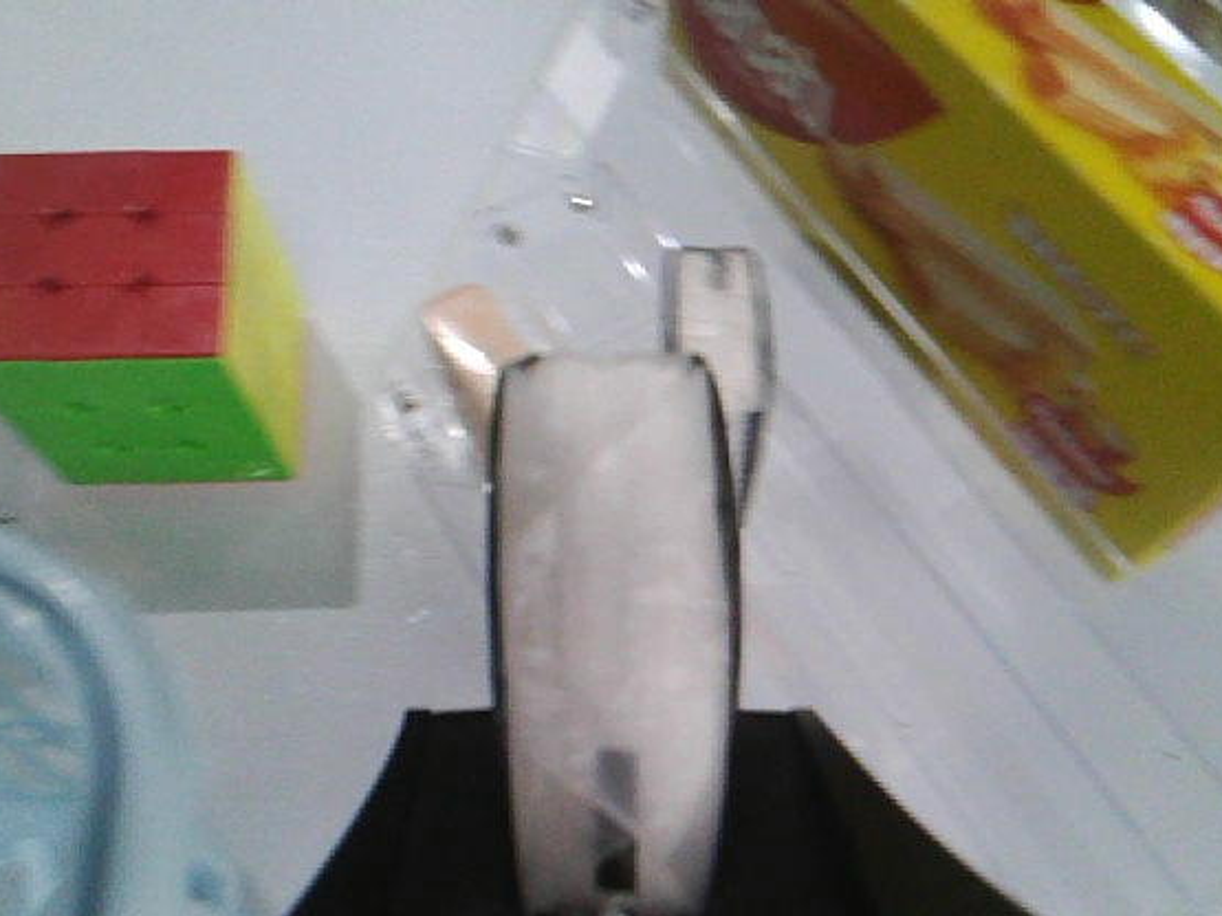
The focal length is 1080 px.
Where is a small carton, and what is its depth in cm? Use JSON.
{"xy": [1079, 236], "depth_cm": 21.3}
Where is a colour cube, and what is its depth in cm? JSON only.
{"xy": [131, 329], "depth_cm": 35.3}
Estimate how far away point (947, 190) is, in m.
0.24
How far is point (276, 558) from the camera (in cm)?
41.6
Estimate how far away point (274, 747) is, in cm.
38.6
